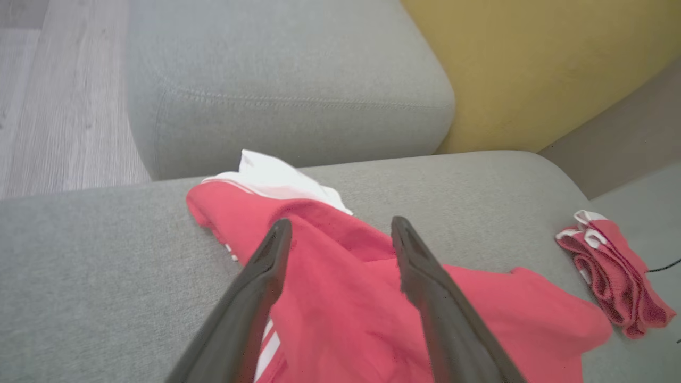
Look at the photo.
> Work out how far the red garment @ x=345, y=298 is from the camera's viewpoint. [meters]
approximately 0.173 m
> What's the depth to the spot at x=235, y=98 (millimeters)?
approximately 326 mm
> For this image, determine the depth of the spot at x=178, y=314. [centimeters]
approximately 16.5 cm
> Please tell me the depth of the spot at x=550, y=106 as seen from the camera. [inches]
approximately 19.0 in
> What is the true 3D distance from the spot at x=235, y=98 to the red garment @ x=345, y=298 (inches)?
approximately 11.2 in
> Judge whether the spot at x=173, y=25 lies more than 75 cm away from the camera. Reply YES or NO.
NO
